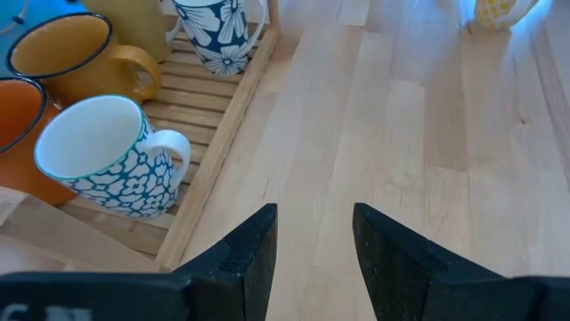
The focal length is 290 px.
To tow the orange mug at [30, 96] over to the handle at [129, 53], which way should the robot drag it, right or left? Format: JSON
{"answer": "right"}
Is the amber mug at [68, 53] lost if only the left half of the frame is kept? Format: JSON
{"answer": "no"}
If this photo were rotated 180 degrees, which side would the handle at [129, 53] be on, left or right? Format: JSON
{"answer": "right"}
